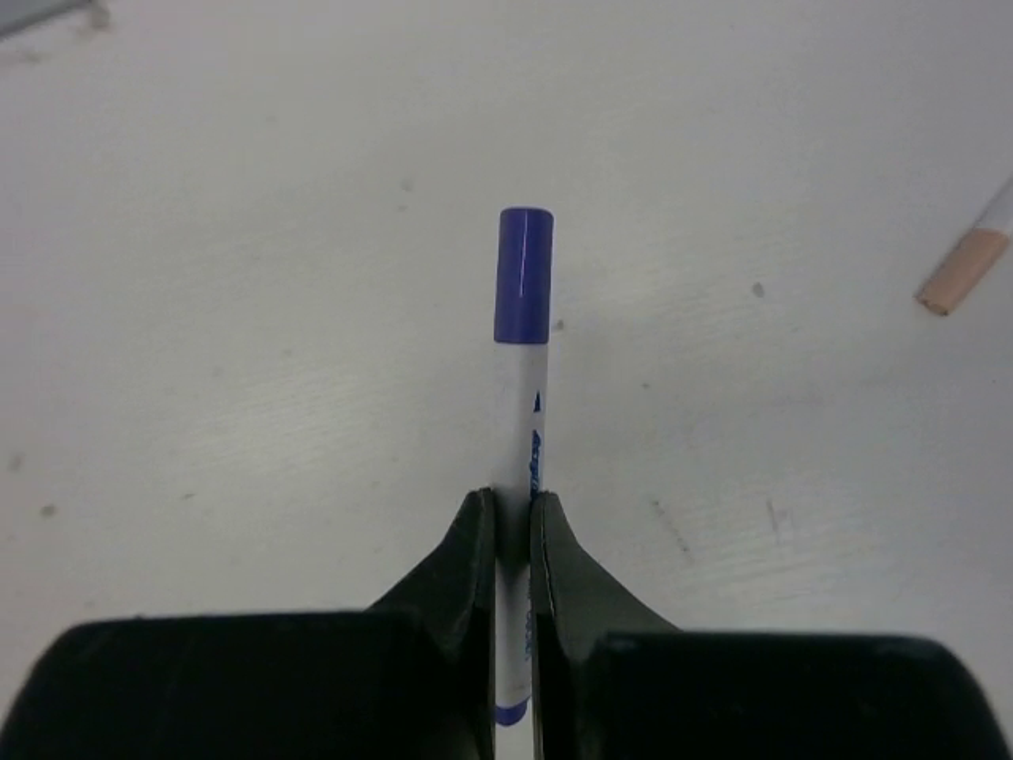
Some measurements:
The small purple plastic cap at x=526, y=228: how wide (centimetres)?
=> About 1.1 cm.
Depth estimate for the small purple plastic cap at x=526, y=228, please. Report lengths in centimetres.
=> About 13.6 cm.
